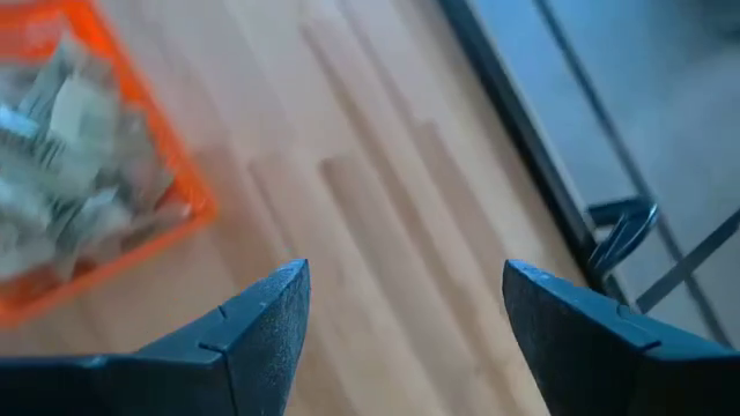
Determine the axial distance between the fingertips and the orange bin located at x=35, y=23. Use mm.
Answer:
132
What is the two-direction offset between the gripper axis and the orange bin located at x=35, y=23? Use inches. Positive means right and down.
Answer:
-7.8, -3.1
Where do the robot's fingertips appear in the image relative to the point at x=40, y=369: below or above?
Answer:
above
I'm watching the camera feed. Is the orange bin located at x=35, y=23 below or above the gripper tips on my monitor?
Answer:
above
